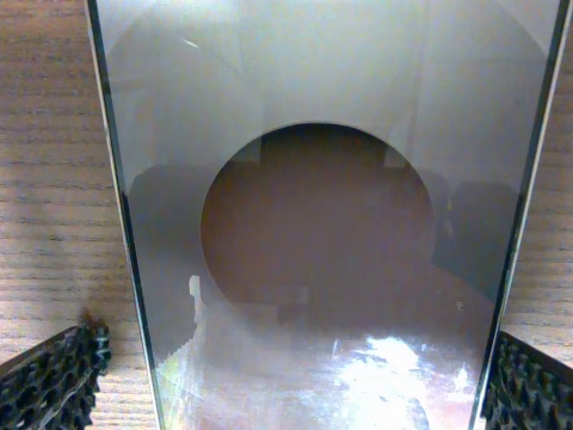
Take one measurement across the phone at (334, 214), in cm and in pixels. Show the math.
True size ≈ 8.0 cm
Endpoints: (121, 214), (524, 214)
Apparent size = 524 - 121 = 403 px
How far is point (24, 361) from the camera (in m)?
0.07
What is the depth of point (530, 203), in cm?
8.2
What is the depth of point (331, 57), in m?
0.07
